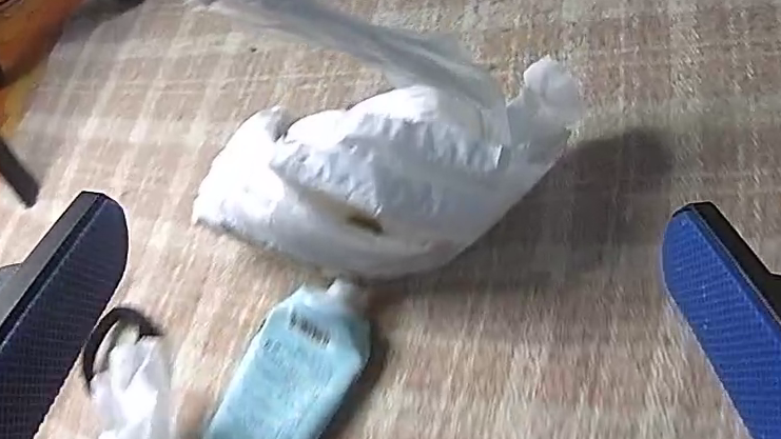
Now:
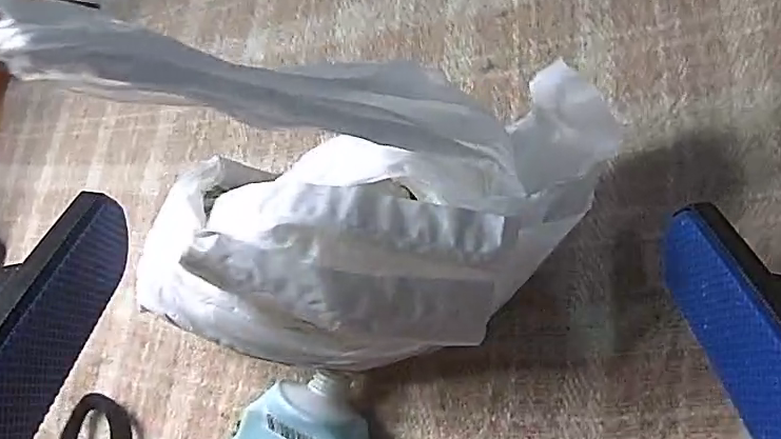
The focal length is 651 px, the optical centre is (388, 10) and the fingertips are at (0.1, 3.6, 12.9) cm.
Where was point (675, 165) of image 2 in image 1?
[622, 149]
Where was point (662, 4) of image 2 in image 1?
[626, 35]
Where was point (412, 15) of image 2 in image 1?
[435, 24]
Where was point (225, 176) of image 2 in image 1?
[289, 115]
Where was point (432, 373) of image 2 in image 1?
[425, 289]
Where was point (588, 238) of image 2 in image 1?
[554, 196]
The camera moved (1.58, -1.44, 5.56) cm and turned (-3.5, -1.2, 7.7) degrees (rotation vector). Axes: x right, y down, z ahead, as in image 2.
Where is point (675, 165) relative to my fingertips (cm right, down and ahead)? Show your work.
In image 1: (622, 149)
Lens distortion: significant, but it mostly cancels in the depth
With the camera's turn undone = (622, 149) rotated by (3.5, 1.2, -7.7) degrees = (649, 76)
Parallax in y = 76 - 165 = -89 px
Pixels from centre = 76 - 10 = 66 px
Depth = (focal length * move down - pixels from centre * move ahead) / parallax = (651 * (-1.44) - 66 * 5.56) / (-89) = (-937.44 - 366.96) / (-89) = -1304.4 / (-89) = 14.7 cm
Right of the camera ≈ 7.0 cm
Down from the camera ≈ 3.8 cm
From the fingertips = (right, down, depth) - fingertips = (7.0, 3.8, 14.7) - (0.1, 3.6, 12.9) = (6.9, 0.2, 1.8) cm
Would the fingertips close on that exact spot? no
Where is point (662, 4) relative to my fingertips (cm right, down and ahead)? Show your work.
In image 1: (626, 35)
Lens distortion: significant, but it mostly cancels in the depth
With the camera's turn undone = (626, 35) rotated by (3.5, 1.2, -7.7) degrees = (640, -38)
Parallax in y = -38 - 4 = -42 px
Pixels from centre = -38 - 10 = -48 px
Depth = (focal length * move down - pixels from centre * move ahead) / parallax = (651 * (-1.44) - (-48) * 5.56) / (-42) = (-937.44 - (-266.88)) / (-42) = -670.56 / (-42) = 16.0 cm
Right of the camera ≈ 7.2 cm
Down from the camera ≈ -0.1 cm
From the fingertips = (right, down, depth) - fingertips = (7.2, -0.1, 16.0) - (0.1, 3.6, 12.9) = (7.1, -3.7, 3.1) cm
Would the fingertips close on that exact spot? no
